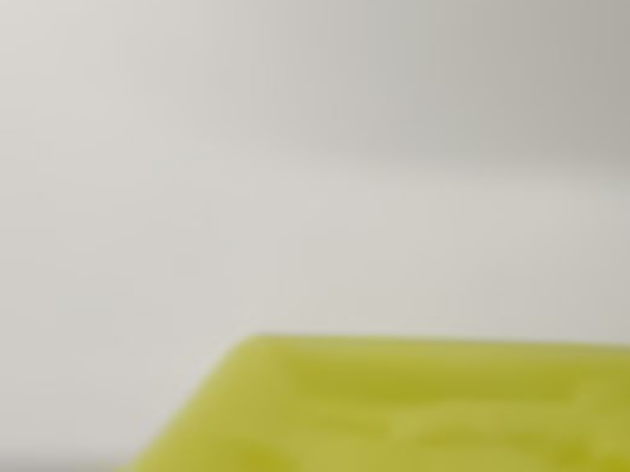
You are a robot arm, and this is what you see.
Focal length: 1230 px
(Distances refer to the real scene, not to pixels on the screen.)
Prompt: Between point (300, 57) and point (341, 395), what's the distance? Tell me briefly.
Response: Going straight from point (300, 57) to point (341, 395) covers 0.032 m.

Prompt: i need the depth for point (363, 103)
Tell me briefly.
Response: The distance from the camera to point (363, 103) is 0.113 m.

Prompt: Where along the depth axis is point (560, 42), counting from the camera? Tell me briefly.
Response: Point (560, 42) has a depth from the camera of 0.109 m.

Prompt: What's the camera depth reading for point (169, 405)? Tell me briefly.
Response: The range from the camera to point (169, 405) is 0.121 m.

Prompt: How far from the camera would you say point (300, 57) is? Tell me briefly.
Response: The depth of point (300, 57) is 0.113 m.

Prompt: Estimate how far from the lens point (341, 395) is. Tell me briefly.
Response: The camera sees point (341, 395) at a depth of 0.097 m.

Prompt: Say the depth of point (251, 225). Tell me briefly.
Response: The photo places point (251, 225) at a depth of 0.116 m.

